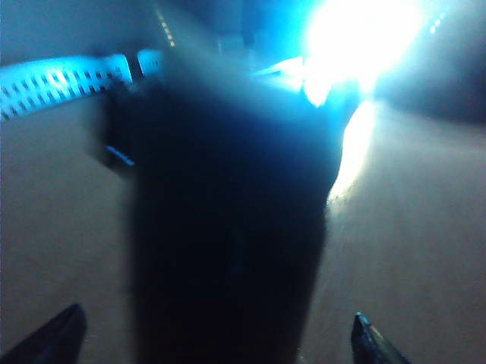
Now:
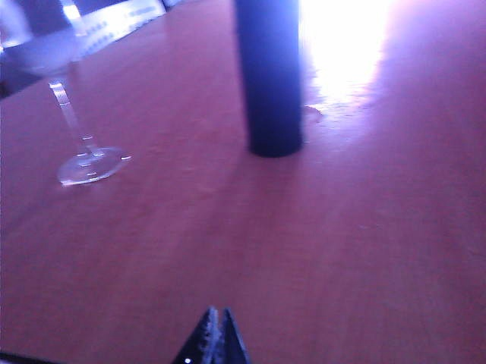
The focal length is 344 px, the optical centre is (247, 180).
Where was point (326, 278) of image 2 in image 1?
out of view
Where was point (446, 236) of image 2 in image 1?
out of view
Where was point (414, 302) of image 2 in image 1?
out of view
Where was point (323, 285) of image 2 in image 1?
out of view
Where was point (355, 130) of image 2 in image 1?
out of view
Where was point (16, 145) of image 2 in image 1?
out of view
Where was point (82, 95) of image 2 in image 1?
out of view
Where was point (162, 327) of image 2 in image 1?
out of view
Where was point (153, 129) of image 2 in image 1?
out of view
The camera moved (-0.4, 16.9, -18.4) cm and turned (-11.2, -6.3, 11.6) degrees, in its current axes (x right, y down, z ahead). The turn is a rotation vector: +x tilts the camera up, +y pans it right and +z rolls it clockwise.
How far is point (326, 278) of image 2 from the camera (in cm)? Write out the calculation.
Same point in image 1: out of view, so can't triangulate
Estimated depth ~ 23.7 cm
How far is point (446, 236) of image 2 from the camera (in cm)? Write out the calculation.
Same point in image 1: out of view, so can't triangulate
Estimated depth ~ 25.4 cm
